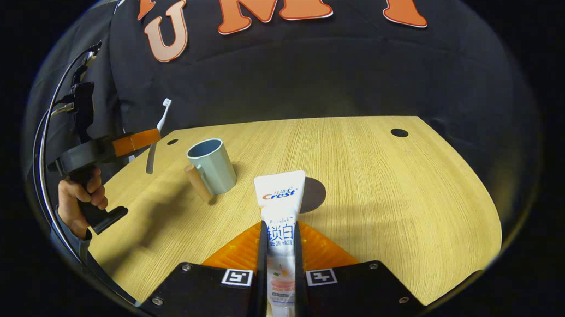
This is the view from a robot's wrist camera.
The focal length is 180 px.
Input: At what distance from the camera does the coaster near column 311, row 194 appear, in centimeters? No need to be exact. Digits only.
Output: 27
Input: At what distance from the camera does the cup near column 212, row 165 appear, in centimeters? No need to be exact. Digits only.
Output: 28
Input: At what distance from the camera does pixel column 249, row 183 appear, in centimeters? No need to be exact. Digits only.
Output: 32
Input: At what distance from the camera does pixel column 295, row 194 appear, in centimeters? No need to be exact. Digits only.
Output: 15
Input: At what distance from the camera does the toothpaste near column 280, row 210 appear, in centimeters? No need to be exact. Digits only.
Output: 14
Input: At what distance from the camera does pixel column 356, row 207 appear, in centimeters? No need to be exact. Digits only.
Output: 23
